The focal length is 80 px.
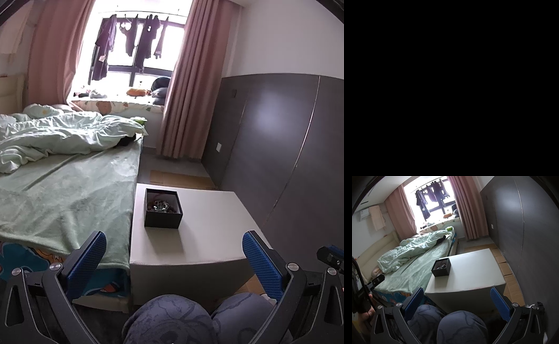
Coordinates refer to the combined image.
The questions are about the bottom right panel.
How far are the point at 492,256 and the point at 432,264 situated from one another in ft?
1.584

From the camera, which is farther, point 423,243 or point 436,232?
point 436,232

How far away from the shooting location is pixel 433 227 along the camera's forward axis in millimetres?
1882

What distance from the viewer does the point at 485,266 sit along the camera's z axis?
1.477ft

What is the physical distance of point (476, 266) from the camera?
475 millimetres

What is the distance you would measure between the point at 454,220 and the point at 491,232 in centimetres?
91.9

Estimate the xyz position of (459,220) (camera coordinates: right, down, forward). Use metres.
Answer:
(0.063, -1.083, 1.713)

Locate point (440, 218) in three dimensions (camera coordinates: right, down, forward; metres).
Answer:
(-0.554, -1.602, 2.343)

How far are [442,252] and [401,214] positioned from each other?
6.564 ft

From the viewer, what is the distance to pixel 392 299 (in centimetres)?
61.8

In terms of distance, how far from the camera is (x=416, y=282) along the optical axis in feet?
1.694

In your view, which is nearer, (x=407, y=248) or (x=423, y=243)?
(x=423, y=243)

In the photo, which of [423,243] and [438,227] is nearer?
[423,243]

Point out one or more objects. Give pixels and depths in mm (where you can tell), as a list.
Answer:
- dark grey wardrobe (526, 234)
- low grey table (472, 274): 436 mm
- green blanket (414, 266): 727 mm
- small black box (441, 267): 501 mm

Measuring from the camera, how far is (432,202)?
207.4cm

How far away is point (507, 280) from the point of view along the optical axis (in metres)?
0.776

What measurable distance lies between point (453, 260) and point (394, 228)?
2628 mm

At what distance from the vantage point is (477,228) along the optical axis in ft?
5.525
